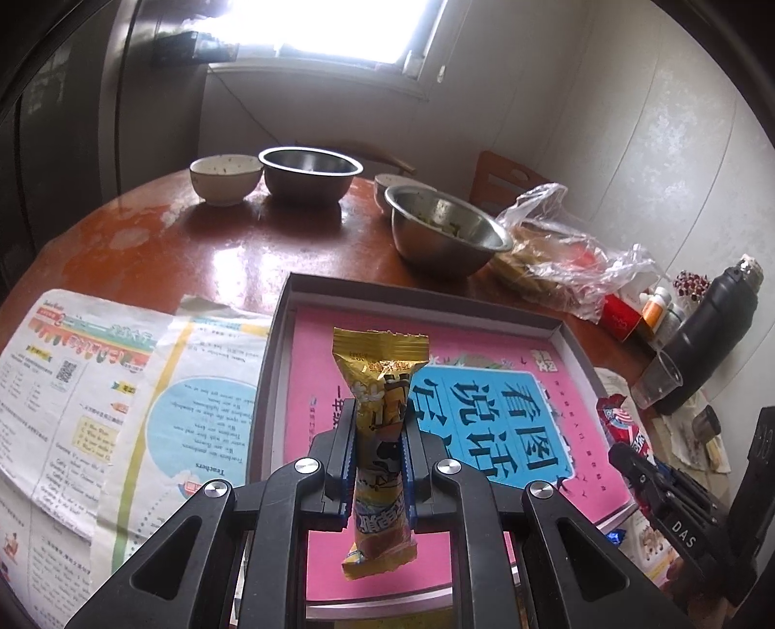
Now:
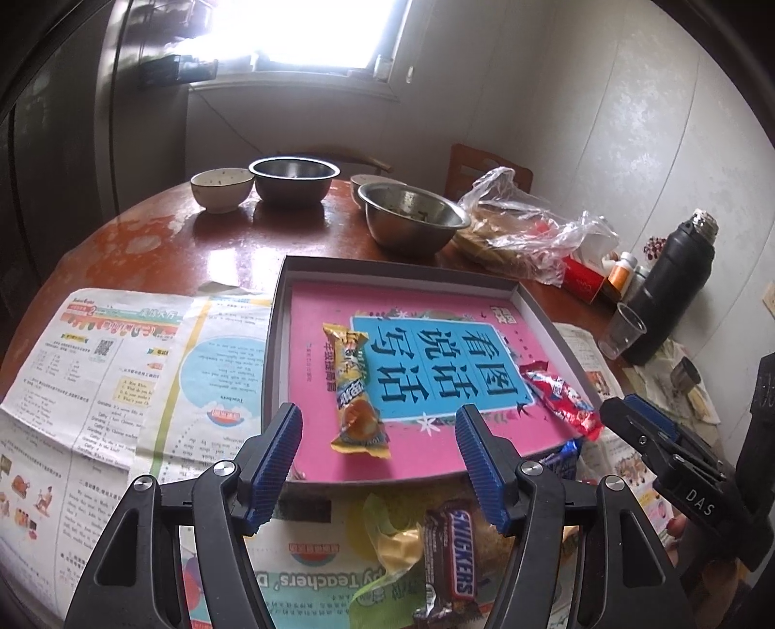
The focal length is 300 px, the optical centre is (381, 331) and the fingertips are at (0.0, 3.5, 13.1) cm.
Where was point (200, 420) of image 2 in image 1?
[170, 494]
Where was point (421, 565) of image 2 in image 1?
out of view
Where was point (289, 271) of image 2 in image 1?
[294, 292]
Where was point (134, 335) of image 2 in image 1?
[100, 360]
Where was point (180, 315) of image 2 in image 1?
[154, 340]
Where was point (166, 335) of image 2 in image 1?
[136, 365]
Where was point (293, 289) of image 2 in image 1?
[297, 315]
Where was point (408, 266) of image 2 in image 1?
[439, 295]
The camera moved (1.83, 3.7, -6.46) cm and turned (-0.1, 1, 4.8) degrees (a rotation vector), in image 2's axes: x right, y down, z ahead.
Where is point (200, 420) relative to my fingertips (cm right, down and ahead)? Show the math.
Same point in image 1: (170, 494)
Lens distortion: too large to triangulate
Depth ≈ 18.2 cm
Right of the camera ≈ -13.2 cm
Down from the camera ≈ 6.4 cm
From the fingertips = (right, down, depth) - fingertips = (-13.2, 6.4, 18.2) - (0.0, 3.5, 13.1) = (-13.2, 2.9, 5.1) cm
Is that point where the fingertips would close? no
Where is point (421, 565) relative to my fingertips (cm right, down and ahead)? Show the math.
Same point in image 1: out of view, so can't triangulate
Depth ≈ 13.8 cm
Right of the camera ≈ 2.4 cm
Down from the camera ≈ 14.1 cm
From the fingertips = (right, down, depth) - fingertips = (2.4, 14.1, 13.8) - (0.0, 3.5, 13.1) = (2.4, 10.6, 0.7) cm
Is that point where the fingertips would close? no
